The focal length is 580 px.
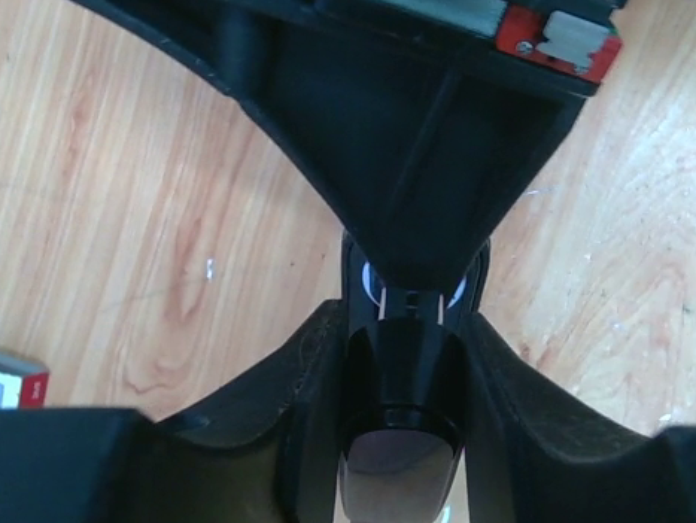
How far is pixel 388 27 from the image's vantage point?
0.09m

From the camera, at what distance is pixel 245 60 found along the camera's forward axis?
0.11 meters

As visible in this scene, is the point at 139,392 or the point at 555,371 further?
the point at 139,392

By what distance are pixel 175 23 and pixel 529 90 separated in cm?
6.3

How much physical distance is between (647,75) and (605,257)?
0.07m

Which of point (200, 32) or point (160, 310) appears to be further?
point (160, 310)

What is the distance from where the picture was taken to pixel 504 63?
0.297 ft

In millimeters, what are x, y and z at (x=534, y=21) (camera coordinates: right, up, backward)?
(28, 36, -84)

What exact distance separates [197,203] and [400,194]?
6.65 inches

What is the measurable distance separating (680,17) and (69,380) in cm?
32.1

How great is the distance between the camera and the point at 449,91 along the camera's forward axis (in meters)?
0.11

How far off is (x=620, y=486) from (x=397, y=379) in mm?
82

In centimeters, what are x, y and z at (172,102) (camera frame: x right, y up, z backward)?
(-8.1, 7.4, -27.7)

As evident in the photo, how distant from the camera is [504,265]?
0.24 m

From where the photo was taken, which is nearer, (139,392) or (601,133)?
(601,133)

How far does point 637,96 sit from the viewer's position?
0.22 meters

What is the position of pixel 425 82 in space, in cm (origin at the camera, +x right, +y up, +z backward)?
(1.5, 3.4, -10.9)

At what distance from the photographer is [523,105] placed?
0.11m

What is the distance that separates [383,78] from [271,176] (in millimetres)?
159

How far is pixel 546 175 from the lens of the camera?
228 millimetres

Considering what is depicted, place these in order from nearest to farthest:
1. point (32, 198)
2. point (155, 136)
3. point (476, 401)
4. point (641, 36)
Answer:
1. point (476, 401)
2. point (641, 36)
3. point (155, 136)
4. point (32, 198)

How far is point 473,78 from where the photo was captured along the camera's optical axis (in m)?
0.11

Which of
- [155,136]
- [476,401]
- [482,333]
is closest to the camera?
[476,401]
